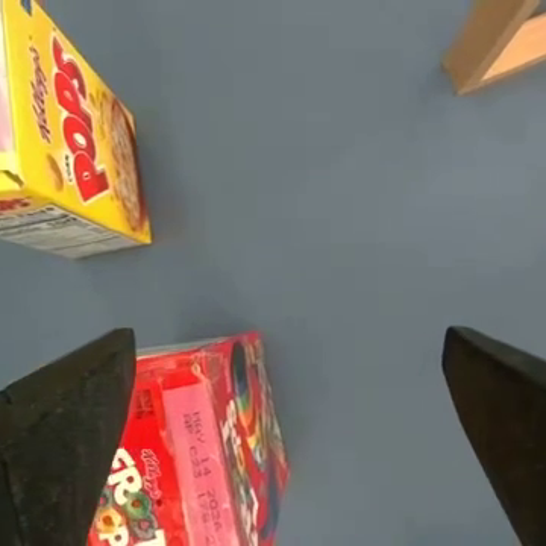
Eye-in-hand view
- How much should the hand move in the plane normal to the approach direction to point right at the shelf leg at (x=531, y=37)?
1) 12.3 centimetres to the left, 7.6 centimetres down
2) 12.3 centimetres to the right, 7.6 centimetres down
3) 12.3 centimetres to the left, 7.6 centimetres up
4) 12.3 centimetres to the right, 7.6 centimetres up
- 4
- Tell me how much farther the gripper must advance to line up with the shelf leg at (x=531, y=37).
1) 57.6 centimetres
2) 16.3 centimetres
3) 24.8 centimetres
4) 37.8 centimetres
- 2
